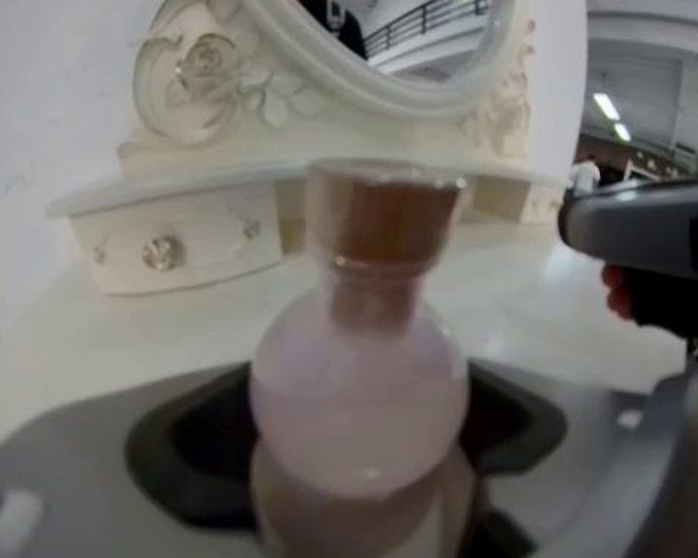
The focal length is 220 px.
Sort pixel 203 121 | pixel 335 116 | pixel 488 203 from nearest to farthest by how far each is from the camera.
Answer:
1. pixel 203 121
2. pixel 335 116
3. pixel 488 203

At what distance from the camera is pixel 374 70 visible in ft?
0.646

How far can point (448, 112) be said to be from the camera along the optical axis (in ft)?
0.854

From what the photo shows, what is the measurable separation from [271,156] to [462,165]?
214 millimetres

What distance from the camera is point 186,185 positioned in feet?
0.388

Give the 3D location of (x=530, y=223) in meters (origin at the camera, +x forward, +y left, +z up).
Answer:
(0.318, -0.316, 0.088)

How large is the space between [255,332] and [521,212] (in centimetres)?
41.0

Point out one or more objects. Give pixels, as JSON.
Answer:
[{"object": "small container", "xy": [360, 384]}]

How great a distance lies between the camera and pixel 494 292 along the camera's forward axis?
0.579 ft

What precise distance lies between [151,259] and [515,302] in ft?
0.929

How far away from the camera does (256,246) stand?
0.171 metres

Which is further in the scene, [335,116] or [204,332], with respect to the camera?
[335,116]

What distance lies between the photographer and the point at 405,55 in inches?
8.22

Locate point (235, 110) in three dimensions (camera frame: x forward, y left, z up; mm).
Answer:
(183, 121, 174)

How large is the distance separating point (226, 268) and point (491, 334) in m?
0.202

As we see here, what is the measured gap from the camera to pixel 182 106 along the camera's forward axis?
0.505ft

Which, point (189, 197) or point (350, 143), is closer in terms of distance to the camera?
point (189, 197)

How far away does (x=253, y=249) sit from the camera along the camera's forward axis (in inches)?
6.72
